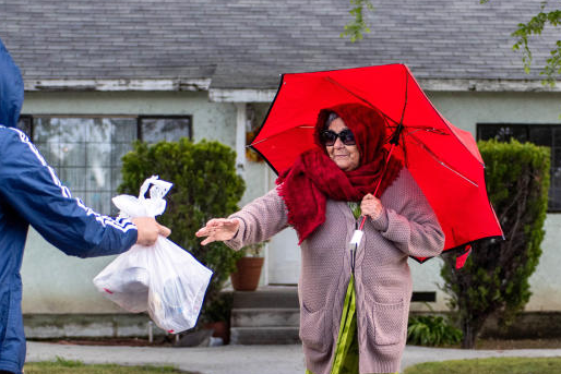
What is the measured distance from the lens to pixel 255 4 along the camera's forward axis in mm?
15815

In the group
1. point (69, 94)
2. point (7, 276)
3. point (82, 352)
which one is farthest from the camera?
point (69, 94)

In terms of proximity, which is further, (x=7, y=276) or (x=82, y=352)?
(x=82, y=352)

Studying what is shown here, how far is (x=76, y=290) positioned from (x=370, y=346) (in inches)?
396

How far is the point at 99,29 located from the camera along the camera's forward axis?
1481cm

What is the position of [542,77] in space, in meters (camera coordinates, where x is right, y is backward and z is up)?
(3.54, -13.52, 1.48)

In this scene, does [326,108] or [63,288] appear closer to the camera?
[326,108]

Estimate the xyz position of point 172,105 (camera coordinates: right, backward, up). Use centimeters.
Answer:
(-145, -1390, 111)

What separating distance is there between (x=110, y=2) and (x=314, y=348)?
12257 mm

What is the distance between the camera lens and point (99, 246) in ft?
10.2

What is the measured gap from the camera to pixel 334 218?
14.0 ft

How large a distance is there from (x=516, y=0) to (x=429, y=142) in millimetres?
12410

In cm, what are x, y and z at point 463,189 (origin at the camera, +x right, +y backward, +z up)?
(81, -447, -1)

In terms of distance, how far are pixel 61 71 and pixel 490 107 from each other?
5.82 m

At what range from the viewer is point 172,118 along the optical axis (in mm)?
13972

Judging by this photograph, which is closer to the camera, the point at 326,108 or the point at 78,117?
the point at 326,108

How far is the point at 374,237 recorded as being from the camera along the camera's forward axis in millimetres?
4236

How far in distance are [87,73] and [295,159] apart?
9.21 metres

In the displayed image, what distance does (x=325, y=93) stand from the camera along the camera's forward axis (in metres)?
4.61

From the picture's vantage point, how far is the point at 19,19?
1504 centimetres

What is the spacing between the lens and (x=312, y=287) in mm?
4273

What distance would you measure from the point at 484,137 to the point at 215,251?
4320mm

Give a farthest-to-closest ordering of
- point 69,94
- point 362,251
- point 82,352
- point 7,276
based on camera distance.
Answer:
1. point 69,94
2. point 82,352
3. point 362,251
4. point 7,276
